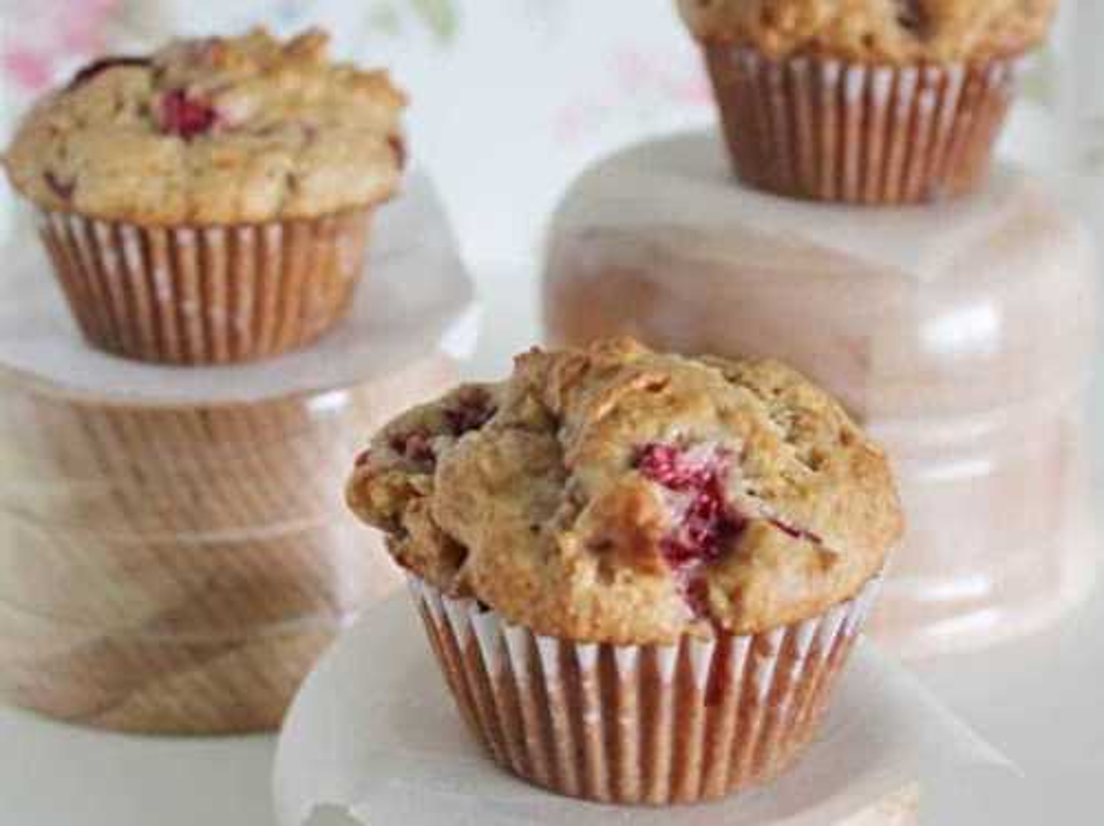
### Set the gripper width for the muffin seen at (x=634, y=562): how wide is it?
7.9cm

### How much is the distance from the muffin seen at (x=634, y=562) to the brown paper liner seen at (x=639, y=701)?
2.8cm

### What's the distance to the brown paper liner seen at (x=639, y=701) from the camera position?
50.3cm

